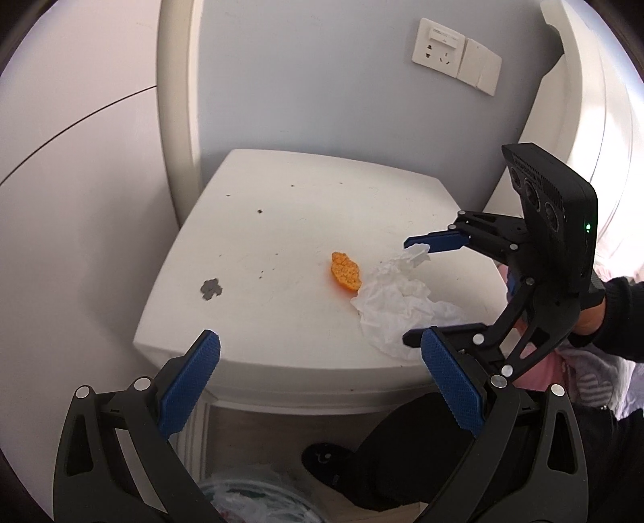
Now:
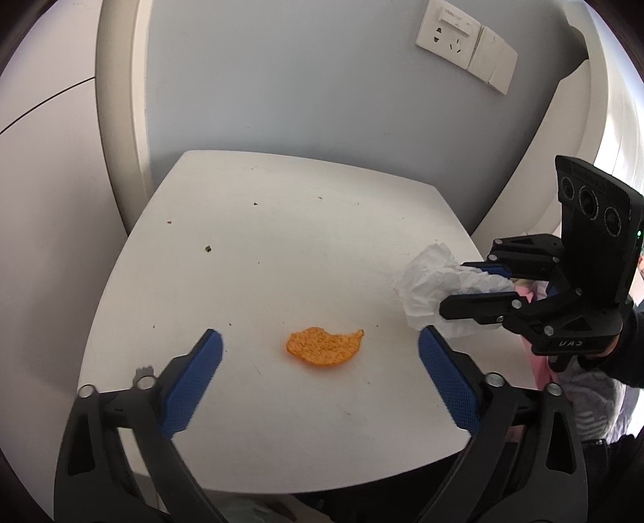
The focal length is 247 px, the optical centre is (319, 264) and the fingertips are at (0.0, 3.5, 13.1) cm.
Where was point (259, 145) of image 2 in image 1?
[293, 144]
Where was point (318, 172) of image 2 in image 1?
[342, 166]
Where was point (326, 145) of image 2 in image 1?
[347, 145]
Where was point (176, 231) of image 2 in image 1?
[233, 201]
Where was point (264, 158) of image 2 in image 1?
[298, 156]
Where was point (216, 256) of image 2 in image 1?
[266, 217]
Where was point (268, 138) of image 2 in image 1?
[300, 139]
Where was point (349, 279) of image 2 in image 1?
[366, 233]
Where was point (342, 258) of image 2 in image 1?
[361, 221]
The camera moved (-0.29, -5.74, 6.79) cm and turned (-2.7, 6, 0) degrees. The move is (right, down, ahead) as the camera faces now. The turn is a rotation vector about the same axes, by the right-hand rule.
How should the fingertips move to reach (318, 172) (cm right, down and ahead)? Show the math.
Match in image 1: (342, 166)
Lens distortion: too large to triangulate
Depth ≈ 29.2 cm
Right of the camera ≈ -0.2 cm
Down from the camera ≈ -11.4 cm
Offset = (right, down, depth) − fingertips = (-0.2, -11.4, 29.2) − (0.0, 3.5, 13.1) = (-0.2, -14.9, 16.1) cm
If I closed now, would that point be between the fingertips? no
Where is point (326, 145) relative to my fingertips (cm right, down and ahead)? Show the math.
Match in image 1: (347, 145)
Lens distortion: too large to triangulate
Depth ≈ 30.8 cm
Right of the camera ≈ 0.9 cm
Down from the camera ≈ -16.2 cm
Offset = (right, down, depth) − fingertips = (0.9, -16.2, 30.8) − (0.0, 3.5, 13.1) = (0.9, -19.7, 17.7) cm
If I closed now, would that point be between the fingertips? no
